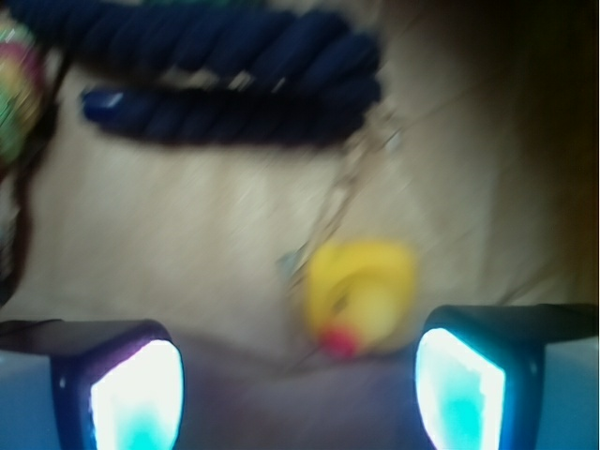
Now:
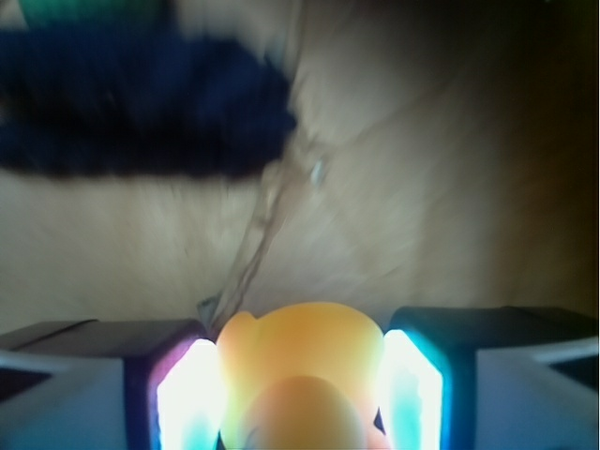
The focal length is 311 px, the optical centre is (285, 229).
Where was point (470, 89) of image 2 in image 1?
[530, 73]
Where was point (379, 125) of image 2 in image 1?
[449, 102]
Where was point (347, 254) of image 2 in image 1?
[420, 217]
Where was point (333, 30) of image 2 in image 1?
[406, 22]
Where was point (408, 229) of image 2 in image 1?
[477, 196]
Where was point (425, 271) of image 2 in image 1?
[494, 236]
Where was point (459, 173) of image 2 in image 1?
[524, 147]
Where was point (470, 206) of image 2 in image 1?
[535, 177]
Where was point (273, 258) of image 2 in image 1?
[353, 218]
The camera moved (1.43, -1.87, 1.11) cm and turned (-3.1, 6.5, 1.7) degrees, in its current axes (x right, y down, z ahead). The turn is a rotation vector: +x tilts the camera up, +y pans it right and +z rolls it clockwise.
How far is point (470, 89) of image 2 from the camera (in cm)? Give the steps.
Match in image 1: (530, 73)
Lens distortion: too large to triangulate
Estimated depth ≈ 9.7 cm
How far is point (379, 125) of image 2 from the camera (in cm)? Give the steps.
Match in image 1: (449, 102)
Lens distortion: too large to triangulate
Estimated depth ≈ 9.6 cm
